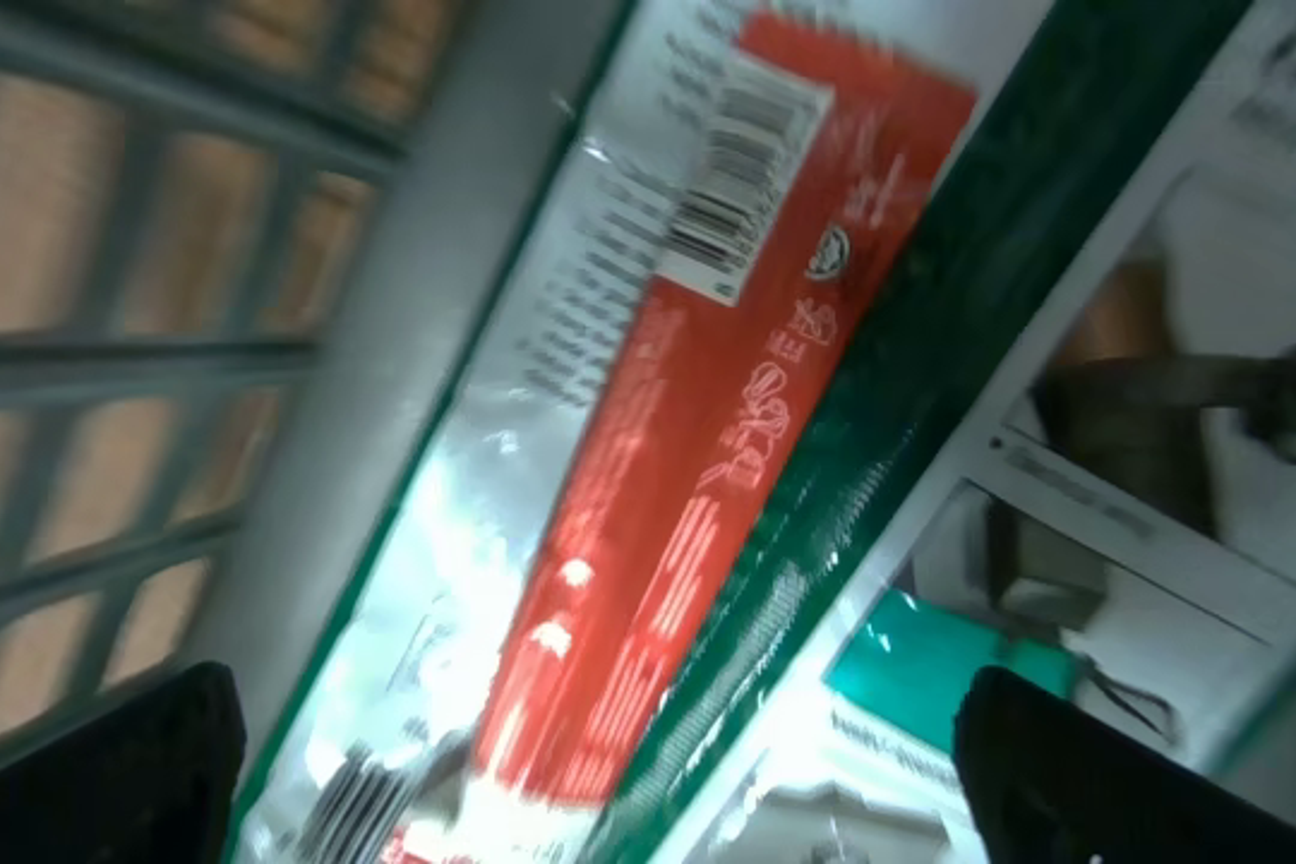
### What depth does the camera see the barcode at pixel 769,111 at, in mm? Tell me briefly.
The z-distance from the camera to the barcode at pixel 769,111 is 117 mm.

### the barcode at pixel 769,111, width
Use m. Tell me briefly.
To grasp the barcode at pixel 769,111, the gripper must open about 0.014 m.

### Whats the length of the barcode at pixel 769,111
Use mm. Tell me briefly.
The physical length of the barcode at pixel 769,111 comes to roughly 35 mm.

